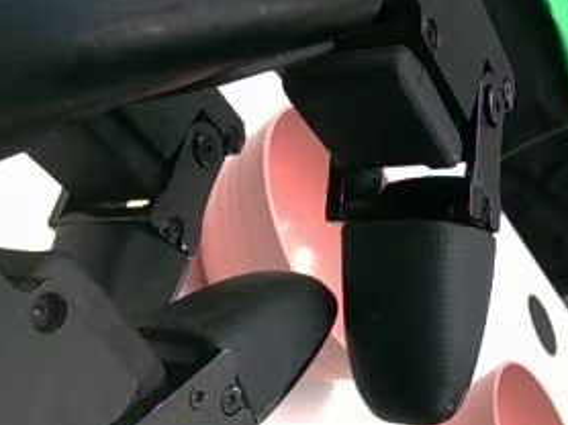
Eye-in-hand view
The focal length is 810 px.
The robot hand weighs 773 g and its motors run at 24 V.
Looking from the camera, how much further away is the spot at (566, 70) than the spot at (385, 401) (cm)?
83.5 cm.
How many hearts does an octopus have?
An octopus has three hearts.
Estimate the distance between the camera and the pink bowl at (268, 197). Use cm.
29.2 cm.
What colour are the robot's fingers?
Black
Estimate the camera's range to the spot at (524, 385). Use cm.
44.5 cm.
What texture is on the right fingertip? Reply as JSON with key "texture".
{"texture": "fine ridged grid"}
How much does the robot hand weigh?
773 g
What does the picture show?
A close-up of black jointed robot fingers in front of pink, rounded, bowl-like objects and a bright white surface.
